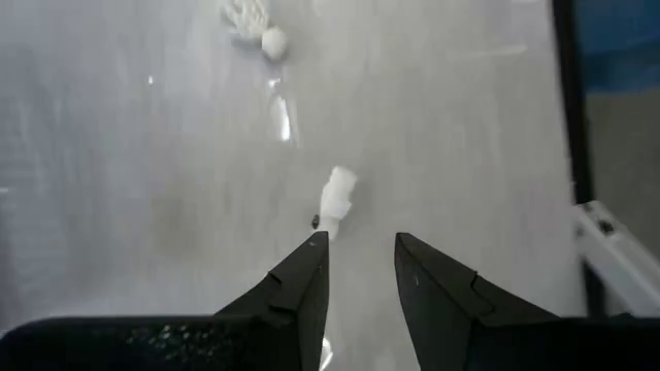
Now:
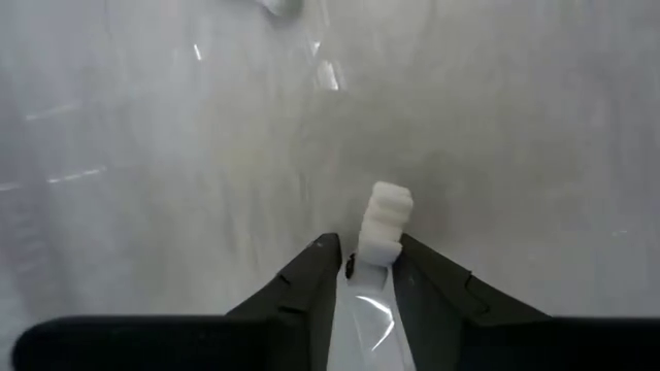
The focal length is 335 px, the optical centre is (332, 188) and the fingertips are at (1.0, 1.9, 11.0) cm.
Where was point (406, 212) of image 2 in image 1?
[353, 184]
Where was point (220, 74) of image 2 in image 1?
[230, 94]
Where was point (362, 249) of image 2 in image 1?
[324, 208]
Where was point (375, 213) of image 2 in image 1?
[333, 184]
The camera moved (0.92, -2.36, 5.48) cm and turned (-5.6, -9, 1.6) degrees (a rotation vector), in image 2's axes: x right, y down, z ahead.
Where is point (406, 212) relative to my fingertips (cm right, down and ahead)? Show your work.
Same point in image 1: (353, 184)
Lens distortion: small
Corrected for the turn = (353, 184) rotated by (5.6, 9, -1.6) degrees = (407, 149)
Parallax in y = 149 - 212 = -63 px
Pixels from centre = 149 - 188 = -39 px
Depth = (focal length × move down - pixels from centre × move ahead) / parallax = (335 × (-2.36) - (-39) × 5.48) / (-63) = (-790.6 - (-213.72)) / (-63) = -576.88 / (-63) = 9.2 cm
Right of the camera = (x - centre x) × depth / focal length = (406 - 332) × 9.2 / 335 = 2.0 cm
Down from the camera = (y - centre y) × depth / focal length = (212 - 188) × 9.2 / 335 = 0.7 cm
Offset = (right, down, depth) - fingertips = (2.0, 0.7, 9.2) - (1.0, 1.9, 11.0) = (1.0, -1.2, -1.8) cm
Is that point where the fingertips would close? maybe
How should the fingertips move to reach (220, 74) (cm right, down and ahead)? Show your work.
Same point in image 1: (230, 94)
Lens distortion: small
Corrected for the turn = (230, 94) rotated by (5.6, 9, -1.6) degrees = (280, 64)
Parallax in x = 280 - 220 = 60 px
Pixels from centre = 280 - 332 = -52 px
Depth = (focal length × move right - pixels from centre × move ahead) / parallax = (335 × 0.92 - (-52) × 5.48) / 60 = (308.2 - (-284.96)) / 60 = 593.16 / 60 = 9.9 cm
Right of the camera = (x - centre x) × depth / focal length = (220 - 332) × 9.9 / 335 = -3.3 cm
Down from the camera = (y - centre y) × depth / focal length = (74 - 188) × 9.9 / 335 = -3.4 cm
Offset = (right, down, depth) - fingertips = (-3.3, -3.4, 9.9) - (1.0, 1.9, 11.0) = (-4.3, -5.3, -1.1) cm
Is that point where the fingertips would close? no
